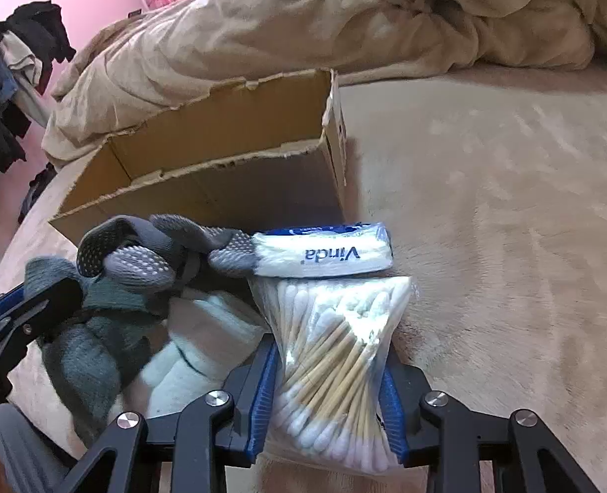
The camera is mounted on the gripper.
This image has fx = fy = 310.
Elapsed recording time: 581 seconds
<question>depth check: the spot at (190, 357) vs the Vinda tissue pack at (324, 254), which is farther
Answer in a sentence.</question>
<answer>Comparing the Vinda tissue pack at (324, 254) and the spot at (190, 357), the more distant object is the spot at (190, 357).</answer>
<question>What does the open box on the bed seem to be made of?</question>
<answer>The open box seems to be made of brown cardboard.</answer>
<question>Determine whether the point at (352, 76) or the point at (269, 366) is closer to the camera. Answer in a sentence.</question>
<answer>Checking the point at (352, 76) against the point at (269, 366), the one with less depth is the point at (269, 366).</answer>
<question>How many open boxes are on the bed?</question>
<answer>There is one open box on the bed.</answer>
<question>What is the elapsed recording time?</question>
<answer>581 seconds</answer>
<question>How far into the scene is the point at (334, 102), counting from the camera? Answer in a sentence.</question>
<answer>The distance from the camera to the point at (334, 102) is 182 millimeters.</answer>
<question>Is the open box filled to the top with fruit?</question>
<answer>No, there is no fruit to be seen in the box.</answer>
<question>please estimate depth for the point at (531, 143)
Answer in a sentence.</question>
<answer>From the viewpoint of this photo, the point at (531, 143) is 201 millimeters away.</answer>
